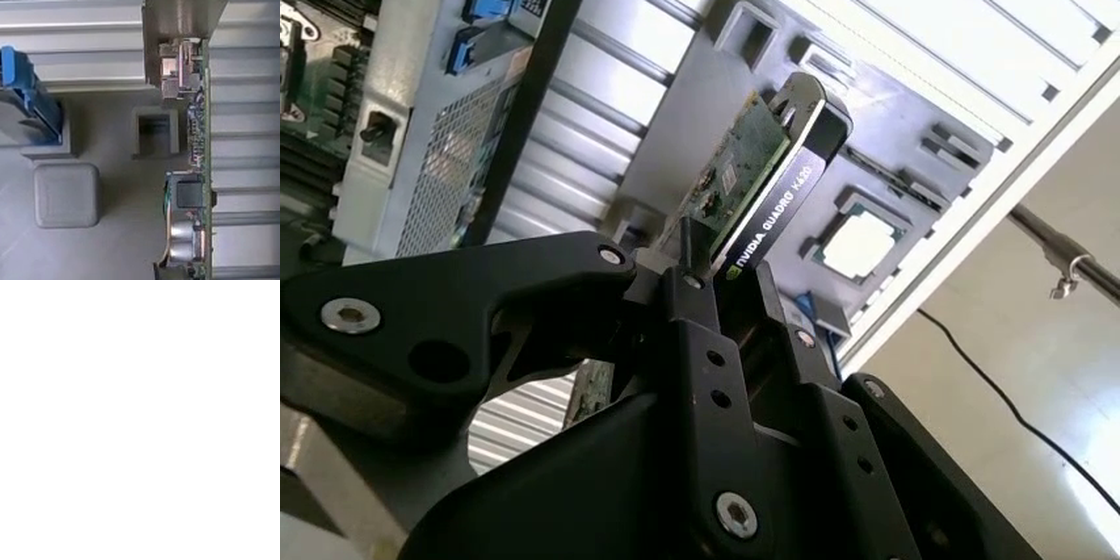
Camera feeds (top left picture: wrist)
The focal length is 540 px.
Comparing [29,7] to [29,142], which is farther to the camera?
[29,7]

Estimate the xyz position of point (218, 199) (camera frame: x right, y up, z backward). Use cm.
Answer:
(5.6, -4.3, -38.5)

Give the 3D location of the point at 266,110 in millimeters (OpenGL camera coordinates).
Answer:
(91, 20, -391)

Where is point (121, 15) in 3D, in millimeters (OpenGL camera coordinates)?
(-13, 88, -400)

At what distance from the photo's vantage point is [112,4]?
401 millimetres

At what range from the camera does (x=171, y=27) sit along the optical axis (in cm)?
16.6

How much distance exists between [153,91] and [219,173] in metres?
0.075

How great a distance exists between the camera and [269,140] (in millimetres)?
389

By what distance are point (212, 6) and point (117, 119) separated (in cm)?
23.5

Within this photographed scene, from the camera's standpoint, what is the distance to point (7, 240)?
0.373 metres

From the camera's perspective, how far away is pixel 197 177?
154mm

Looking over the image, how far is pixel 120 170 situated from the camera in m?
0.380

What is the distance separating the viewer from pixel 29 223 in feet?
1.229

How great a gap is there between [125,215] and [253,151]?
0.336ft

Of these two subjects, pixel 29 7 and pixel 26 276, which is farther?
pixel 29 7

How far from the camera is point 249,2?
400mm

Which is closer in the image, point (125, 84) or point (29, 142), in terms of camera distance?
point (29, 142)

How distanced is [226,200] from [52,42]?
16.8 centimetres

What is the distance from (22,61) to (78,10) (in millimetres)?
178

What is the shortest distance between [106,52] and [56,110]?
0.081m

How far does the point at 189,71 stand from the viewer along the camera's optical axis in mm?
170
